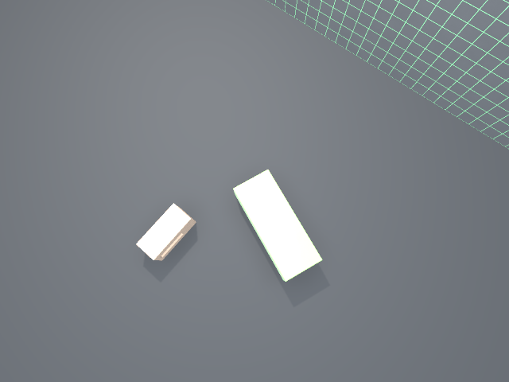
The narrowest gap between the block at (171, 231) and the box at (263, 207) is 7.5 centimetres.
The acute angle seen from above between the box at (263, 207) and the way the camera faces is 26 degrees.
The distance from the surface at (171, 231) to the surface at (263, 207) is 13.9 centimetres.
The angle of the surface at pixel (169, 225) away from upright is 90 degrees.
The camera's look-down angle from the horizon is 77 degrees.
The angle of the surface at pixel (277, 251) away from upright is 90 degrees.
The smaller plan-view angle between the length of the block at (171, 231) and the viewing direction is 44 degrees.
